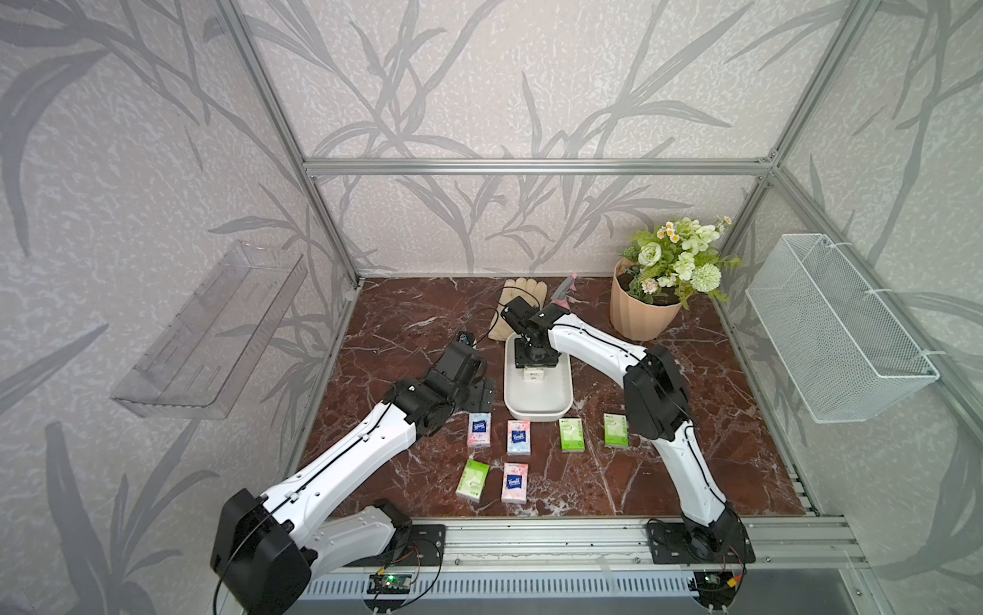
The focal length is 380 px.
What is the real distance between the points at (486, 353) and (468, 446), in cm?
26.7
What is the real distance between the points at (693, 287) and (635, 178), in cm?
35.2
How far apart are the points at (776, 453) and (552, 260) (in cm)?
77.8
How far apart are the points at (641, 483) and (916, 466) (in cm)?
46.3
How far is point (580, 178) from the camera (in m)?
1.01
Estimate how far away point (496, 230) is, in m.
1.14
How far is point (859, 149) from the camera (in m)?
0.75
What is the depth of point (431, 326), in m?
1.11
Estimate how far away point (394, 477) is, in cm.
83.9
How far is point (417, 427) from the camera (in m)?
0.53
